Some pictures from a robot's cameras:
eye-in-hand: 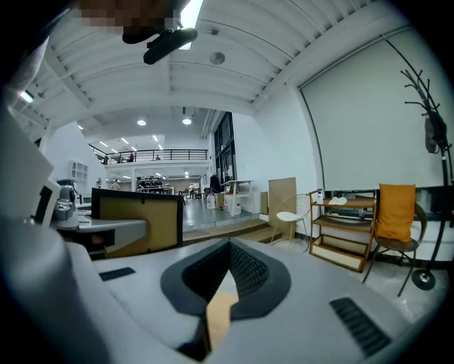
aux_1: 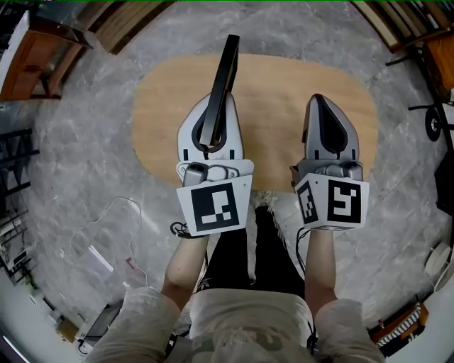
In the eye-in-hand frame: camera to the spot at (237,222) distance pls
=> About 208cm.
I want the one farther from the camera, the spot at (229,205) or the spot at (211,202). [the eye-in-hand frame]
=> The spot at (211,202).
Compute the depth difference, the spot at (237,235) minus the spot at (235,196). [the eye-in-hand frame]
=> About -52cm.
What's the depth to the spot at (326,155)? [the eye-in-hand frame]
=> About 122cm.
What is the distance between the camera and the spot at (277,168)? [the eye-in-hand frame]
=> About 194cm.
